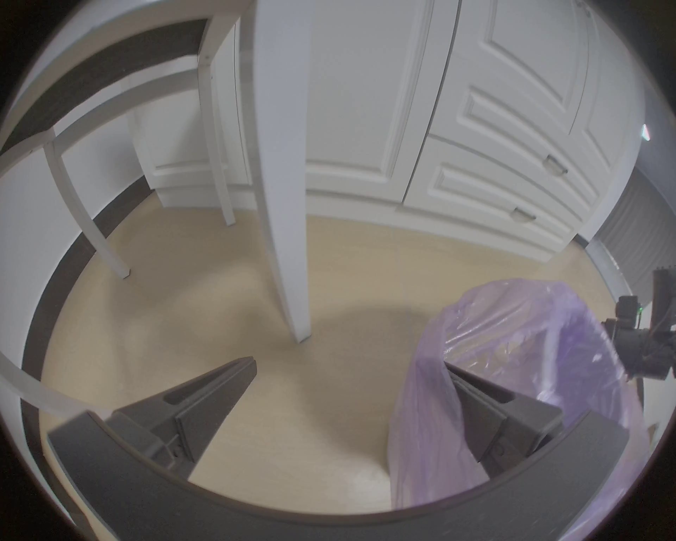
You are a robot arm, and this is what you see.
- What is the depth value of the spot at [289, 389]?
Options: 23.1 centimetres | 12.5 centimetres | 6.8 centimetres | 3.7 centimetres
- 23.1 centimetres
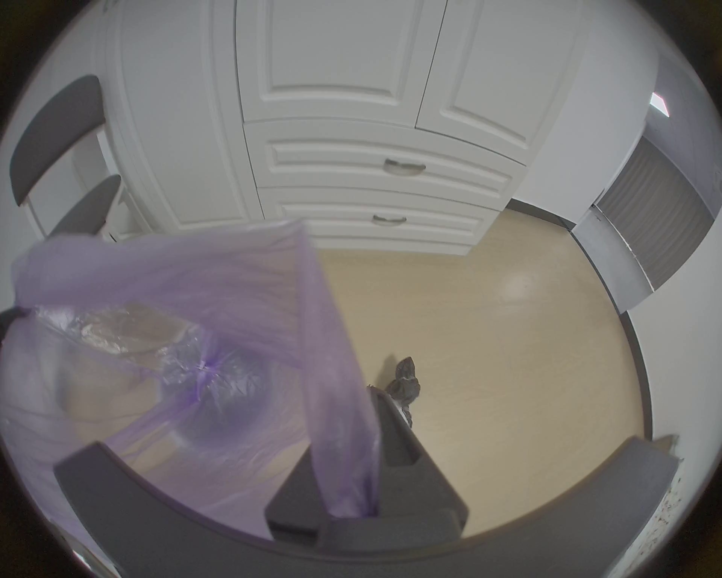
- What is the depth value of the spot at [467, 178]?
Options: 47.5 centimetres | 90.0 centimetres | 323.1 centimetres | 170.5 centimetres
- 47.5 centimetres
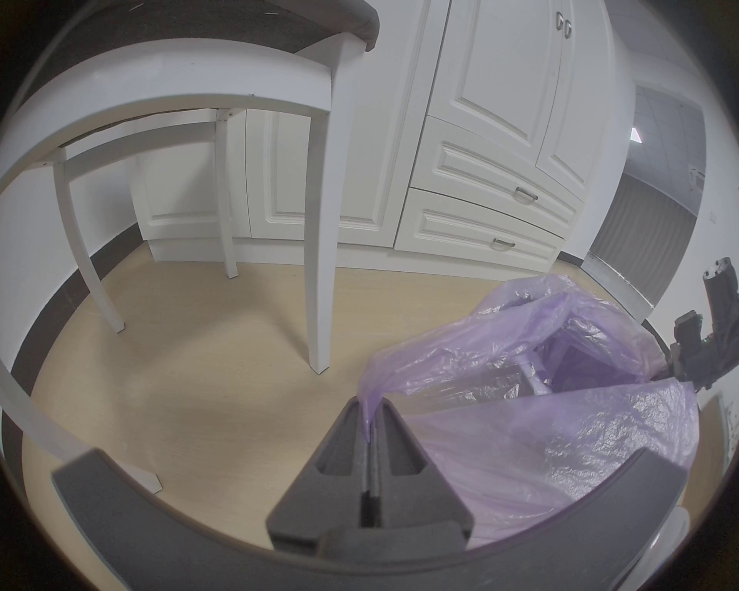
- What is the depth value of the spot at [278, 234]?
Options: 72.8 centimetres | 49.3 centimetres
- 49.3 centimetres
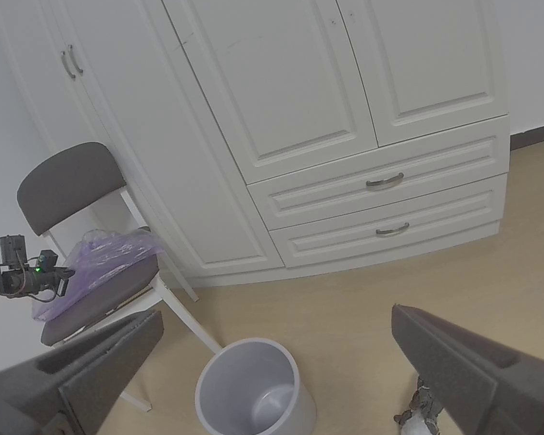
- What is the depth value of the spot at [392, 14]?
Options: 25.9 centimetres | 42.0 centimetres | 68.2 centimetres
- 42.0 centimetres
